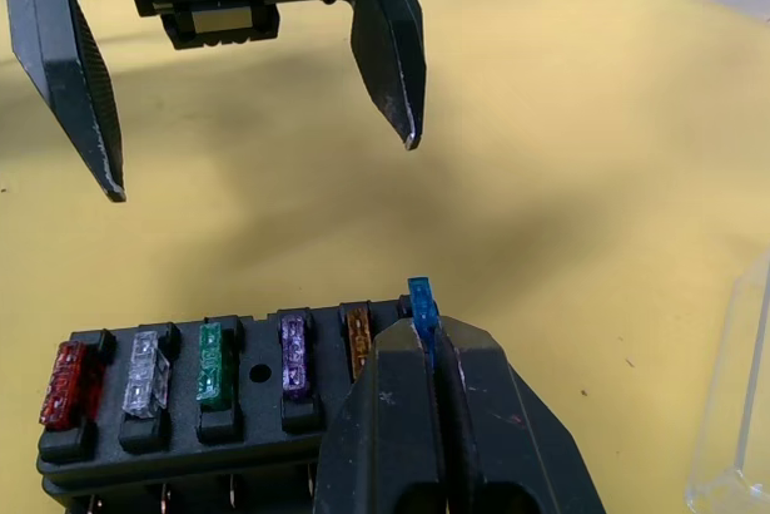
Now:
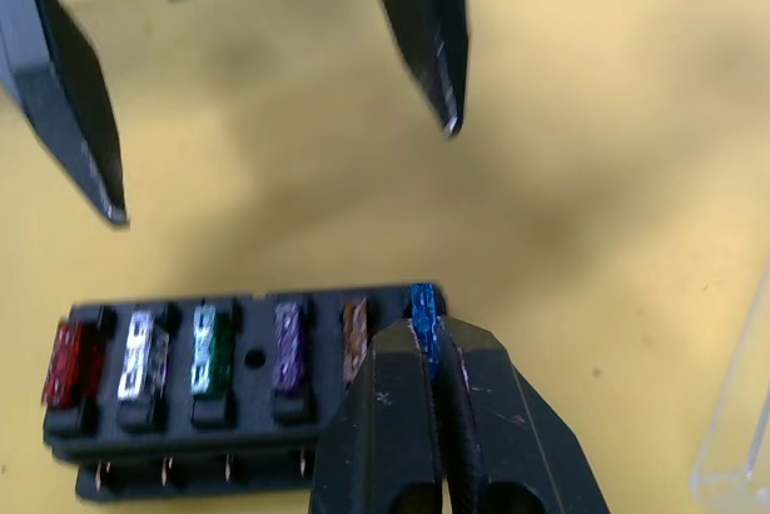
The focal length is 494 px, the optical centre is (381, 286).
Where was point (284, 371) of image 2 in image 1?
moved
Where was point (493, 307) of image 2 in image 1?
hidden
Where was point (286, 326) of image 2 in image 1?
moved
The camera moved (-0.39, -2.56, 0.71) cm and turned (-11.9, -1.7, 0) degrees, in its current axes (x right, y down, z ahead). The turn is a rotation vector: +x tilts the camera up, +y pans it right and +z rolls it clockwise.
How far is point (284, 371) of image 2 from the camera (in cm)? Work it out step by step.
Same point in image 1: it moved, so can't triangulate
Depth ~ 11.3 cm
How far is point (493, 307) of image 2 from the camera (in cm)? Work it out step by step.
Same point in image 1: hidden, so can't triangulate
Depth ~ 14.7 cm
